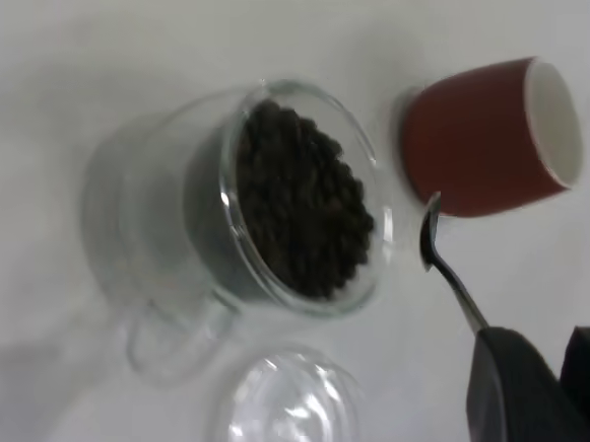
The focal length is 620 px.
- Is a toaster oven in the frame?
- no
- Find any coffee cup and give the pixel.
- 164,215
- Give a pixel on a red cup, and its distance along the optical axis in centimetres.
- 476,139, 36 cm
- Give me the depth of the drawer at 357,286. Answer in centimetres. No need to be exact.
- drawer not found
